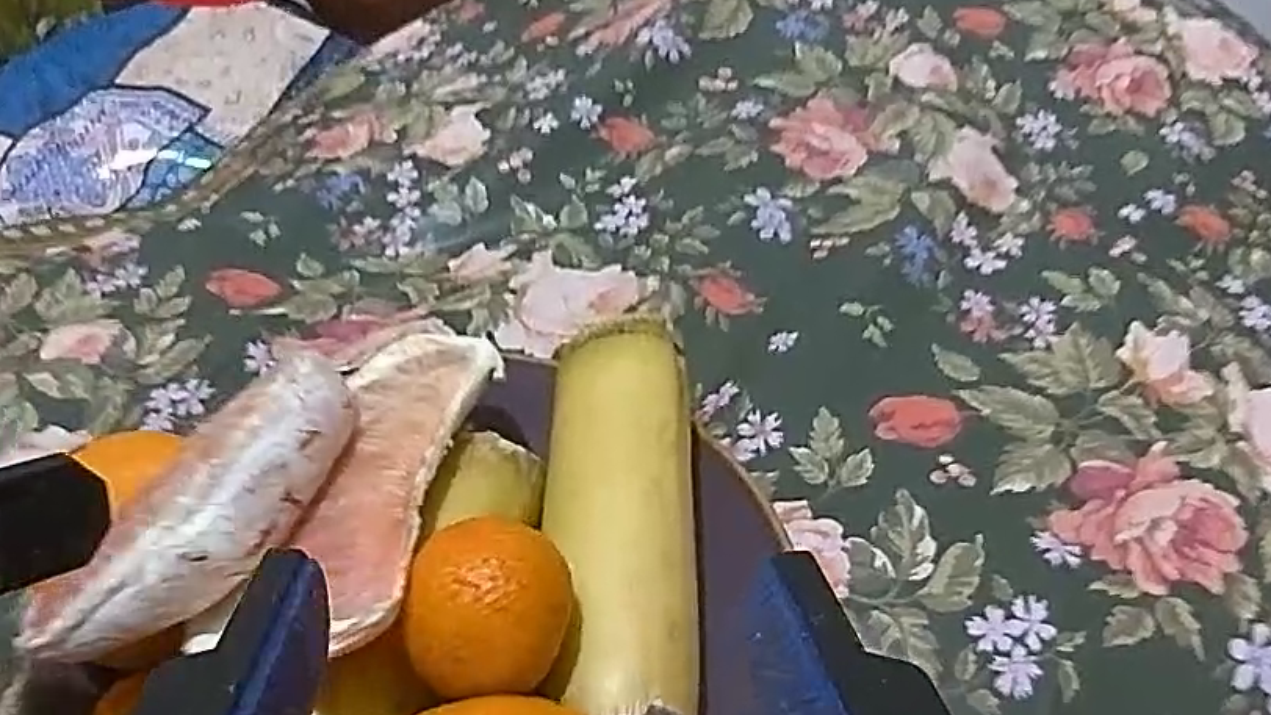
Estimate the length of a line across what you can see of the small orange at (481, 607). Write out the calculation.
True size ≈ 3.2 cm
Endpoints: (404, 607), (573, 607)
Size in the image = 573 − 404 = 169 px
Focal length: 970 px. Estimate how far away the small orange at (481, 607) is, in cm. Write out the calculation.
Distance = focal length × true size ÷ size in the image = 970 × 3.2 ÷ 169 = 18.4 cm
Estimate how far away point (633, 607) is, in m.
0.193
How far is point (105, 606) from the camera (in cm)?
17.6
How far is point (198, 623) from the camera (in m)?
0.185
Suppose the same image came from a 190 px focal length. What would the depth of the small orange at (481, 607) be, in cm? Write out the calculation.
Distance = focal length × true size ÷ size in the image = 190 × 3.2 ÷ 169 = 3.6 cm
